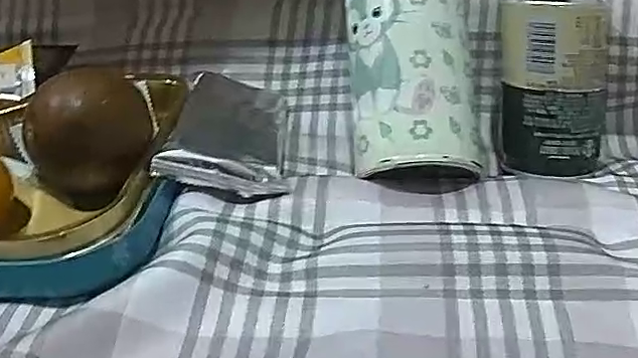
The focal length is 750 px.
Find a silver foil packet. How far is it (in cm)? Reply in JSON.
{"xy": [226, 138], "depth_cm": 38.2}
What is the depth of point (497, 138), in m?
0.387
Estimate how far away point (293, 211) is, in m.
0.352
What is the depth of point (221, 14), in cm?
47.1
